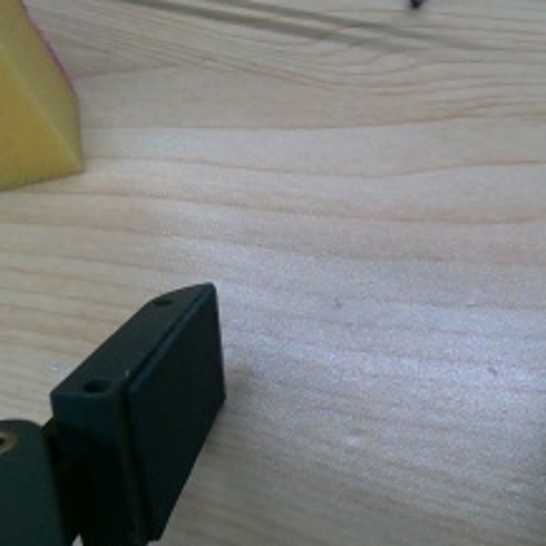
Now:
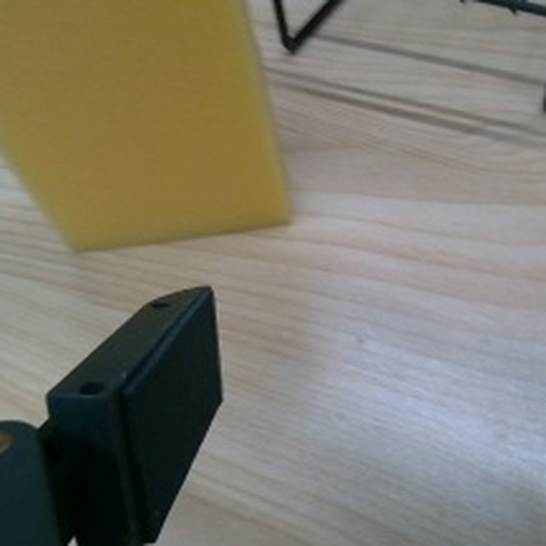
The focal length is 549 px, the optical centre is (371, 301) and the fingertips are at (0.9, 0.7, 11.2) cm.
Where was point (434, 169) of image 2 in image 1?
[273, 88]
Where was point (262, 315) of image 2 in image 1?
[41, 300]
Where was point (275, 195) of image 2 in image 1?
[57, 148]
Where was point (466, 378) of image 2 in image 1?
[312, 359]
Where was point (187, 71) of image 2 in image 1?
out of view
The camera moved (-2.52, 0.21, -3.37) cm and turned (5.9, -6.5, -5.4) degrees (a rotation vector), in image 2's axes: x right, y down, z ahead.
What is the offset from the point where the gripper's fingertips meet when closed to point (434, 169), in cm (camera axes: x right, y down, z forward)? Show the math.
In image 1: (273, 88)
Lens distortion: small
Corrected for the turn = (273, 88) rotated by (-5.9, 6.5, 5.4) degrees = (355, 148)
Shift in x = 355 - 434 = -79 px
Pixels from centre = 355 - 371 = -16 px
Depth = (focal length * move right - pixels from centre * move ahead) / shift = (549 * (-2.52) - (-16) * (-3.37)) / (-79) = (-1383.48 - 53.92) / (-79) = -1437.4 / (-79) = 18.2 cm
Right of the camera = (x - centre x) * depth / focal length = (434 - 371) * 18.2 / 549 = 2.1 cm
Down from the camera = (y - centre y) * depth / focal length = (169 - 301) * 18.2 / 549 = -4.4 cm
From the fingertips = (right, down, depth) - fingertips = (2.1, -4.4, 18.2) - (0.9, 0.7, 11.2) = (1.2, -5.1, 7.0) cm
Between the fingers? no
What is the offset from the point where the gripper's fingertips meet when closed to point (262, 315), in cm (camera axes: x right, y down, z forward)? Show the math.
In image 1: (41, 300)
Lens distortion: small
Corrected for the turn = (41, 300) rotated by (-5.9, 6.5, 5.4) degrees = (119, 329)
Shift in x = 119 - 262 = -143 px
Pixels from centre = 119 - 371 = -252 px
Depth = (focal length * move right - pixels from centre * move ahead) / shift = (549 * (-2.52) - (-252) * (-3.37)) / (-143) = (-1383.48 - 849.24) / (-143) = -2232.72 / (-143) = 15.6 cm
Right of the camera = (x - centre x) * depth / focal length = (262 - 371) * 15.6 / 549 = -3.1 cm
Down from the camera = (y - centre y) * depth / focal length = (315 - 301) * 15.6 / 549 = 0.4 cm
From the fingertips = (right, down, depth) - fingertips = (-3.1, 0.4, 15.6) - (0.9, 0.7, 11.2) = (-4.0, -0.3, 4.4) cm
Between the fingers? no
